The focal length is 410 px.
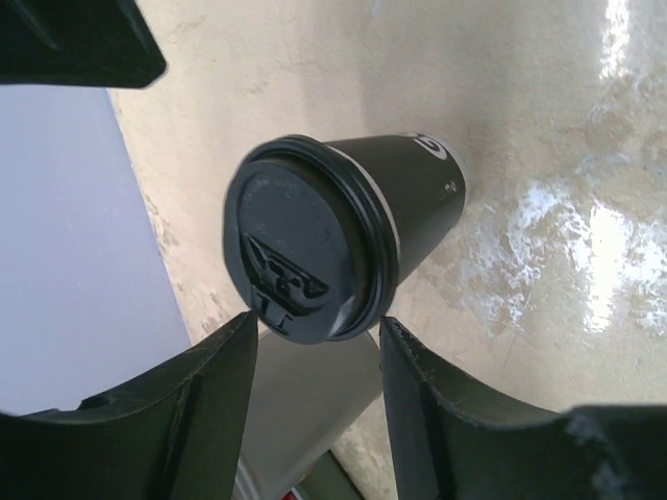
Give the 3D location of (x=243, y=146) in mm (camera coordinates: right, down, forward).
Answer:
(-82, -90, 342)

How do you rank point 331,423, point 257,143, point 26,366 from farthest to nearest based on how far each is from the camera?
point 26,366 > point 257,143 > point 331,423

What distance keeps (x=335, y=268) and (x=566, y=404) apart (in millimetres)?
185

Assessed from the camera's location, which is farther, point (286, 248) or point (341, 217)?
point (286, 248)

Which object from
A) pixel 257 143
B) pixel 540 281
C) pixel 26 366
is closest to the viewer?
pixel 540 281

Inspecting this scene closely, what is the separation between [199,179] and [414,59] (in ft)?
0.852

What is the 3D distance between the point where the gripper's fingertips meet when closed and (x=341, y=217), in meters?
0.039

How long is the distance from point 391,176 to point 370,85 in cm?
11.1

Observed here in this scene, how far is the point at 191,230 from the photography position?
0.456 meters

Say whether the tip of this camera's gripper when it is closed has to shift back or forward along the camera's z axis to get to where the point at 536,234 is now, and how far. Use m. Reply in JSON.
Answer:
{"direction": "forward", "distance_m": 0.067}

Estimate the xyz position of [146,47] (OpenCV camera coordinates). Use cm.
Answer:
(-6.0, -6.4, 12.5)

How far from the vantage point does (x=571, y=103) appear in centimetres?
18.3

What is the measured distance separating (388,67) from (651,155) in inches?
5.47

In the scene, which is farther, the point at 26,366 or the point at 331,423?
the point at 26,366

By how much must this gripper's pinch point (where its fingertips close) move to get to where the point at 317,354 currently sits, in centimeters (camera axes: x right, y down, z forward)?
(-0.9, 5.1, 15.3)

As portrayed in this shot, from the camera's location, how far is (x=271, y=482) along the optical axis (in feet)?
0.831

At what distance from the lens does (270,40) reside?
0.924ft

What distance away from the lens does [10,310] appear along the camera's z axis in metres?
0.421

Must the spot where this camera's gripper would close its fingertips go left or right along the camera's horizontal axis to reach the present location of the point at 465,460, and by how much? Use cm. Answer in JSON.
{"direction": "right", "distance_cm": 2.5}

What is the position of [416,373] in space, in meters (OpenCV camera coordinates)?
(0.017, 0.026, 0.088)

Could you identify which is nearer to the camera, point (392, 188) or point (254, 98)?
point (392, 188)

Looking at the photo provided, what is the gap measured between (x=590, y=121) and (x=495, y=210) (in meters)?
0.063

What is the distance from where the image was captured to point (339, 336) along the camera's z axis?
6.63 inches

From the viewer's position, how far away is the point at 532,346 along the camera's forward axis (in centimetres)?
24.1

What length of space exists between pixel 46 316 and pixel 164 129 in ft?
0.808

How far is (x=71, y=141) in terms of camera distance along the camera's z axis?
17.53 inches

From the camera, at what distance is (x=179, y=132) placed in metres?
0.398
